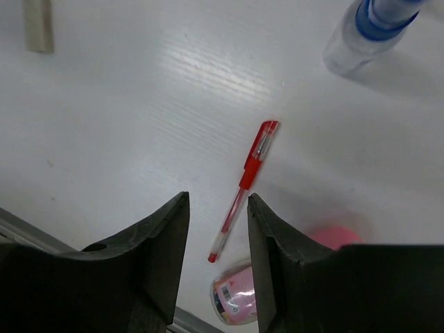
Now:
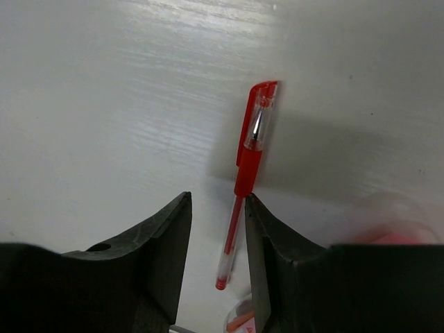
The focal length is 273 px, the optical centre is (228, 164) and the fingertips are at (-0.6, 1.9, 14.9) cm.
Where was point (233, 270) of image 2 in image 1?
[225, 246]
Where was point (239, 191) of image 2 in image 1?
[243, 185]
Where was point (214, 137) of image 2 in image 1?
[232, 146]
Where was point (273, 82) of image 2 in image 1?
[276, 121]
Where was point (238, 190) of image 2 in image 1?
[242, 184]
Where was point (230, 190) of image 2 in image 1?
[236, 184]
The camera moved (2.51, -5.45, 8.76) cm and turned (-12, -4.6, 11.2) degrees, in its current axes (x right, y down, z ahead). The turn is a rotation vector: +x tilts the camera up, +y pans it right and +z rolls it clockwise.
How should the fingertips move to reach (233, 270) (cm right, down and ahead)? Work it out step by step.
Same point in image 1: (225, 246)
Lens distortion: small
With the camera's turn undone = (225, 246) rotated by (12, 4.6, -11.2) degrees = (257, 184)
Parallax in y = 184 - 270 = -86 px
Pixels from centre = 184 - 164 = 20 px
Depth = (focal length * move down - pixels from centre * move ahead) / parallax = (273 * (-5.45) - 20 * 8.76) / (-86) = (-1487.85 - 175.2) / (-86) = -1663.05 / (-86) = 19.3 cm
Right of the camera = (x - centre x) * depth / focal length = (233 - 228) * 19.3 / 273 = 0.4 cm
Down from the camera = (y - centre y) * depth / focal length = (270 - 164) * 19.3 / 273 = 7.5 cm
From the fingertips = (right, down, depth) - fingertips = (0.4, 7.5, 19.3) - (-0.6, 1.9, 14.9) = (1.0, 5.6, 4.4) cm
Between the fingers? no
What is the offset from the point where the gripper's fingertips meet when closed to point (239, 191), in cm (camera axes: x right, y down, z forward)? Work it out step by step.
Same point in image 1: (243, 185)
Lens distortion: small
With the camera's turn undone = (243, 185) rotated by (12, 4.6, -11.2) degrees = (263, 122)
Parallax in y = 122 - 191 = -69 px
Pixels from centre = 122 - 164 = -42 px
Depth = (focal length * move down - pixels from centre * move ahead) / parallax = (273 * (-5.45) - (-42) * 8.76) / (-69) = (-1487.85 - (-367.92)) / (-69) = -1119.93 / (-69) = 16.2 cm
Right of the camera = (x - centre x) * depth / focal length = (239 - 228) * 16.2 / 273 = 0.7 cm
Down from the camera = (y - centre y) * depth / focal length = (191 - 164) * 16.2 / 273 = 1.6 cm
From the fingertips = (right, down, depth) - fingertips = (0.7, 1.6, 16.2) - (-0.6, 1.9, 14.9) = (1.3, -0.3, 1.3) cm
Between the fingers? maybe
